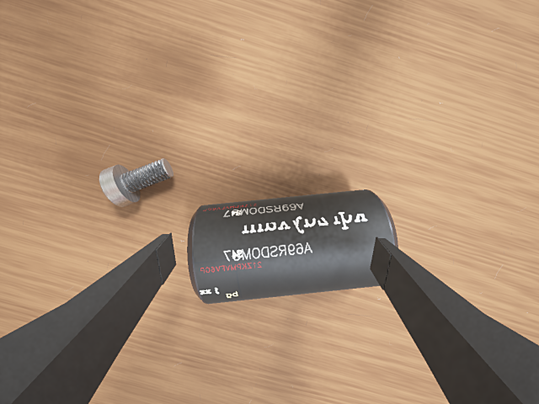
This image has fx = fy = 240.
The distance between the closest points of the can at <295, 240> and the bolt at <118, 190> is 3.6 cm.
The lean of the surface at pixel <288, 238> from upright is 72 degrees.
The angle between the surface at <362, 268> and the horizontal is 20 degrees.
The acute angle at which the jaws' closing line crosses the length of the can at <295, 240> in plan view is 7 degrees.
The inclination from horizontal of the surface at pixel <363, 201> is 53 degrees.
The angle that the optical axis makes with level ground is 88 degrees.
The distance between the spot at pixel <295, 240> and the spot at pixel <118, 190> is 12.8 cm.
